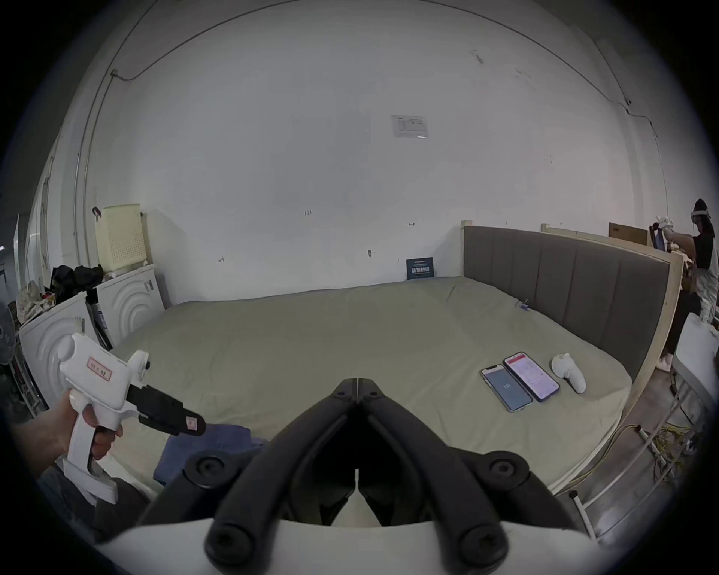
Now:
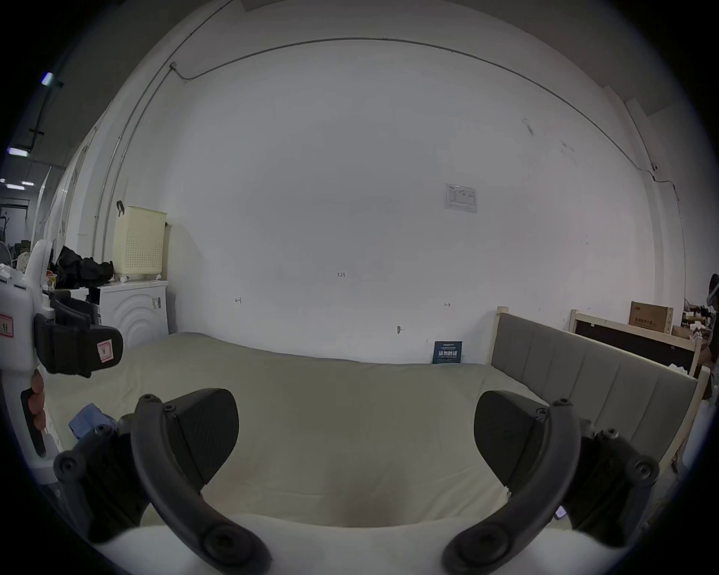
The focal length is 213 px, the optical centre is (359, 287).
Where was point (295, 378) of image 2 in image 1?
[281, 309]
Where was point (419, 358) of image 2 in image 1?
[393, 276]
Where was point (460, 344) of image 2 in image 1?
[430, 260]
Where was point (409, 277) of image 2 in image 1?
[371, 204]
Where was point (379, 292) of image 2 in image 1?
[345, 221]
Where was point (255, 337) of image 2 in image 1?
[243, 289]
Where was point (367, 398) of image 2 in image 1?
[345, 311]
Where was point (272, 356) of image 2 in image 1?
[260, 300]
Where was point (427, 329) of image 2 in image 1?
[396, 248]
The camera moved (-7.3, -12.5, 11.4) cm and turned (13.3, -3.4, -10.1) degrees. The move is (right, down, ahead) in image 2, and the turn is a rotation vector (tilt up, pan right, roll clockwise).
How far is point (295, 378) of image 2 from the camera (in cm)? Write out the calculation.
Same point in image 1: (281, 309)
Lens distortion: too large to triangulate
Depth: about 84.1 cm
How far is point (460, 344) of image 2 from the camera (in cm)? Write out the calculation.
Same point in image 1: (430, 260)
Lens distortion: too large to triangulate
Depth: about 114.5 cm
